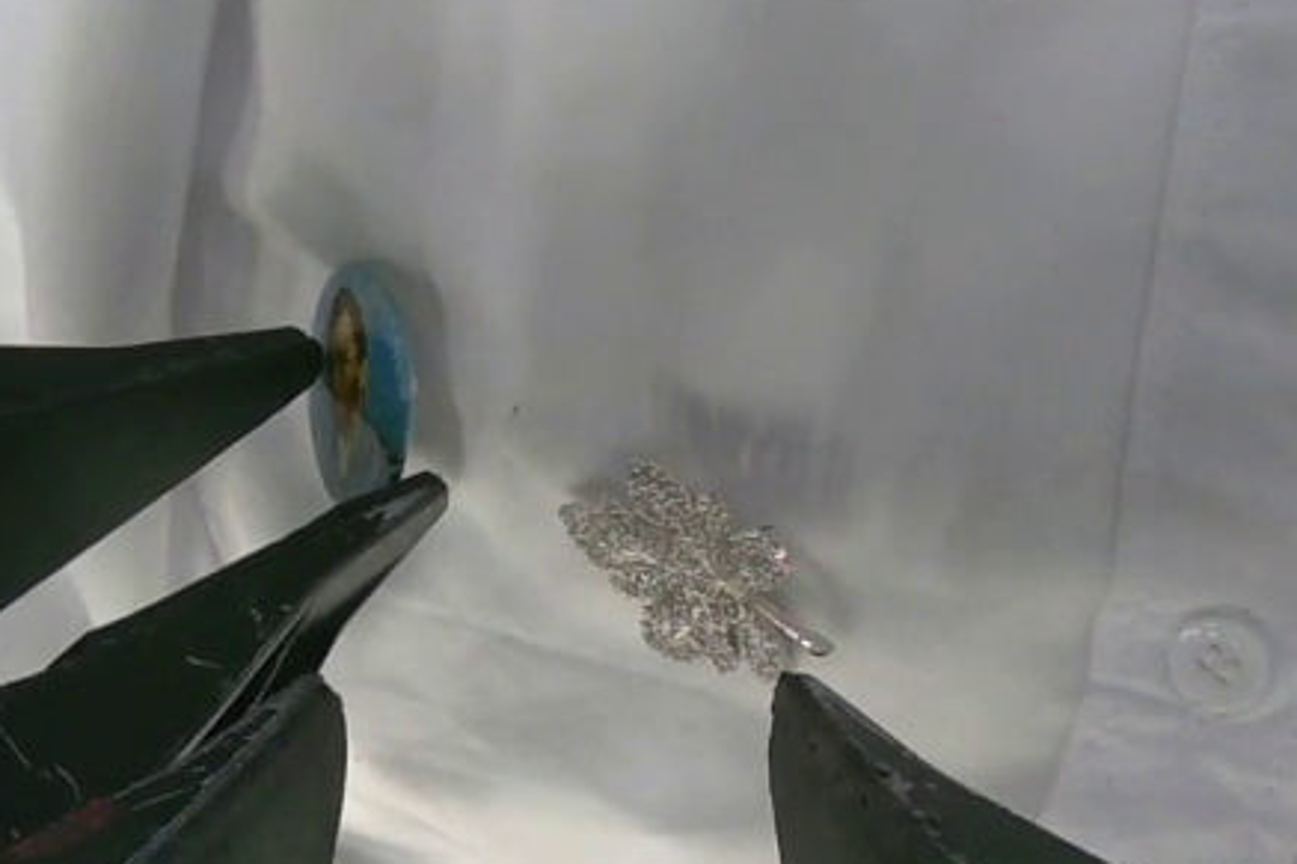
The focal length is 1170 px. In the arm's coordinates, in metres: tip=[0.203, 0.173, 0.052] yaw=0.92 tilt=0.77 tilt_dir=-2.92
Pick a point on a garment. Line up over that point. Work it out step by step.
Garment: at (972, 185)
Spot straight below the gripper: (703, 593)
Gap right in the picture: about 0.033 m
Gap up in the picture: about 0.063 m
Picture right, in the arm's axes = (cos(yaw), sin(yaw)) = (cos(0.92), sin(0.92)) = (0.606, 0.796)
Picture up, in the arm's axes = (-sin(yaw), cos(yaw)) = (-0.796, 0.606)
Move = gap right * picture right + gap up * picture up = 0.033 * (0.606, 0.796) + 0.063 * (-0.796, 0.606) = (-0.030, 0.064) m
New position = tip + move = (0.203, 0.173) + (-0.030, 0.064) = (0.173, 0.237) m
Distance to move = sqrt((-0.030)^2 + 0.064^2) = 0.071 m
Lined up before the move (within 0.02 m)? 0.071 >= 0.02, so no
